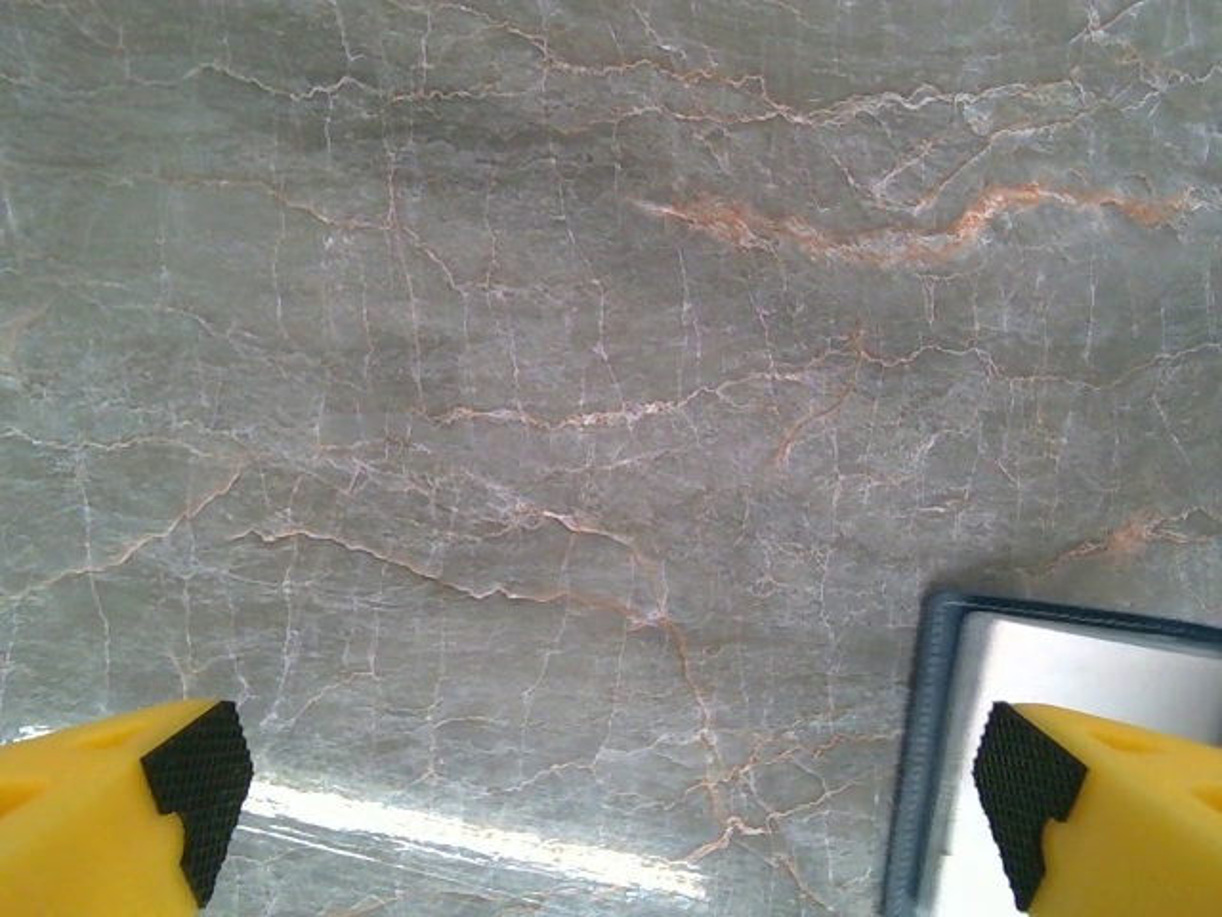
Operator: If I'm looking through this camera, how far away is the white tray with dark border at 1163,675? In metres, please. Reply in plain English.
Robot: The white tray with dark border at 1163,675 sits 0.241 m from the camera.
